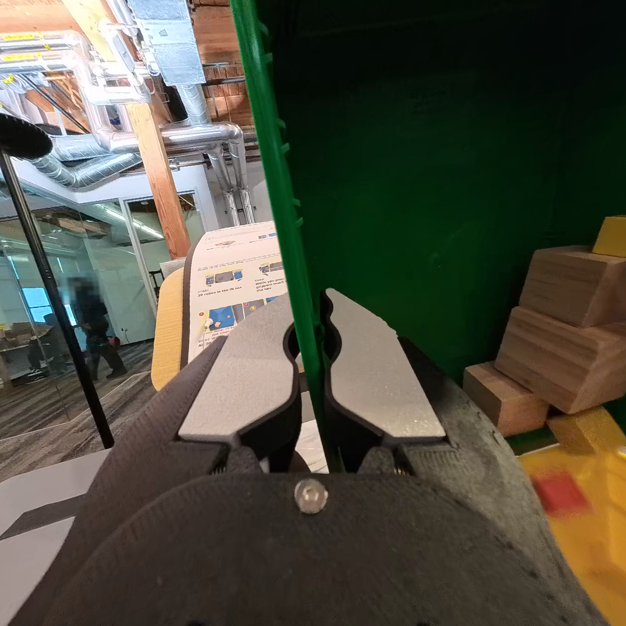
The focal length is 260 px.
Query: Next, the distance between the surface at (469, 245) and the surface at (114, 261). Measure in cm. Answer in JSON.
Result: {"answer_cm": 604}
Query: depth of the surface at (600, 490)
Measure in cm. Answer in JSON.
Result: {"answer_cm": 20}
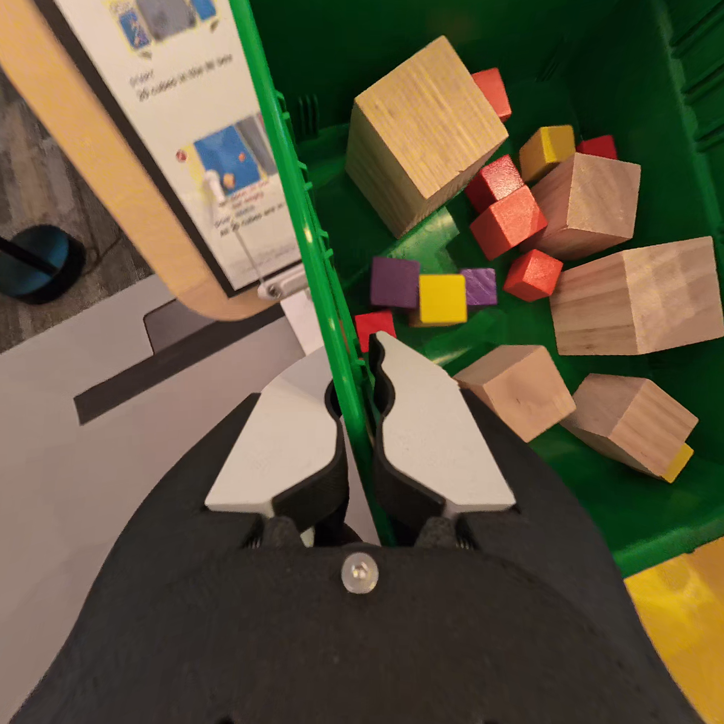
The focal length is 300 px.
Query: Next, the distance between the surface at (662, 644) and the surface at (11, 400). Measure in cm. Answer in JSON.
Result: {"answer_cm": 86}
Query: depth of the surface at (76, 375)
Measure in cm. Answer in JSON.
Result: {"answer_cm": 46}
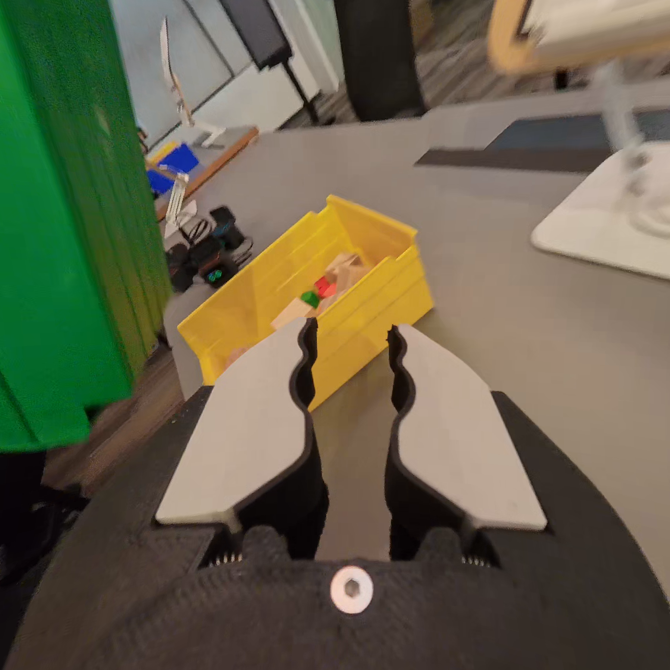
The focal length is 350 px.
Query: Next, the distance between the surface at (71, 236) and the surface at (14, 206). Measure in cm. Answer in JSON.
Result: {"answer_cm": 2}
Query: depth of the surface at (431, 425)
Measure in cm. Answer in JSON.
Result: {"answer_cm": 8}
